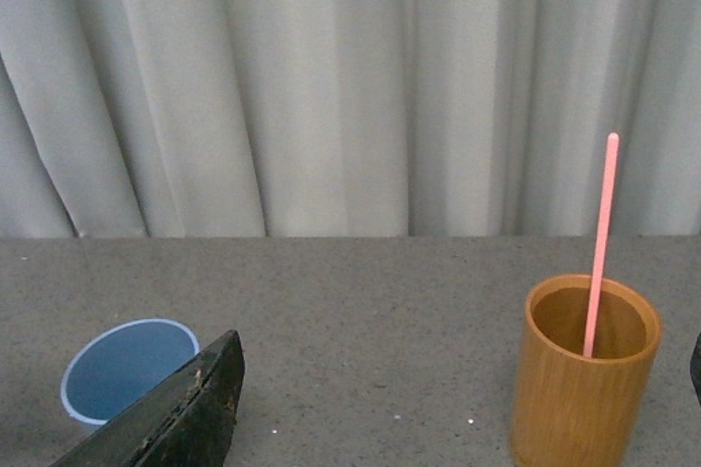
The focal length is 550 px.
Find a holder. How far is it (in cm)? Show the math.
Pixel: (585, 406)
Edges: (518, 379), (643, 394)
Size in pixels = √((643 − 518)² + (394 − 379)²) = 126 px
Real size ≈ 7.5 cm
Depth = focal length × real size / size in pixels = 550 × 7.5 / 126 = 32.7 cm
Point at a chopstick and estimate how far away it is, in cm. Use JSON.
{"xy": [601, 243], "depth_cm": 35.5}
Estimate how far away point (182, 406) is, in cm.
7.8
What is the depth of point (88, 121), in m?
0.57
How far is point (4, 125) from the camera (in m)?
0.57
